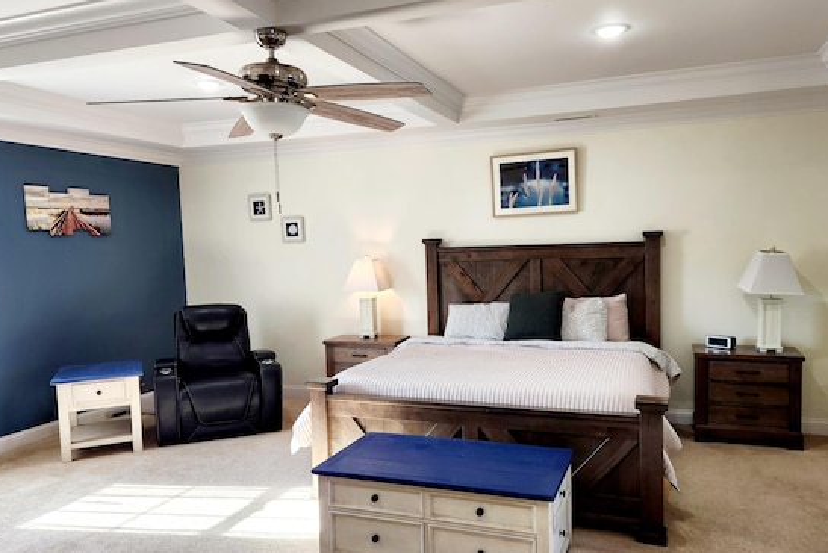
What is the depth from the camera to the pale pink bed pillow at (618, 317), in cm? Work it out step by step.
Edge pixels: (615, 295), (619, 342)
Actual span parallel to the image plane: about 34.7 cm
Apparent span = sqrt((619 - 615)^2 + (342 - 295)^2) = 47 px
Focal length: about 620 px
Depth = focal length * actual span / apparent span = 620 * 34.7 / 47 = 457.7 cm
